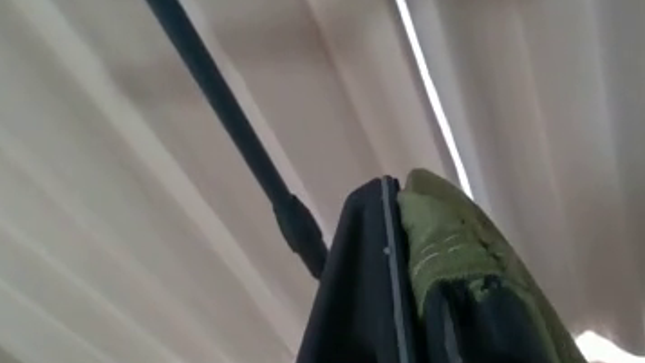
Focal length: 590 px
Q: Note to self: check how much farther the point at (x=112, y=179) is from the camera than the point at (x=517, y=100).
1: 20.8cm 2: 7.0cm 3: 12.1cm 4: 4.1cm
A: 1
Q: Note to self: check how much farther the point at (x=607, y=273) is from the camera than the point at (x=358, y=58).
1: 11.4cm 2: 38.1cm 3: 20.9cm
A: 3
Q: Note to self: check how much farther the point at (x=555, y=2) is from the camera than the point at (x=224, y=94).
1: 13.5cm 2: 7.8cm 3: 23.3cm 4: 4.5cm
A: 3
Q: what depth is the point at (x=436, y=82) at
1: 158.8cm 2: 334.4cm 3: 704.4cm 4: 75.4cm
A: 4
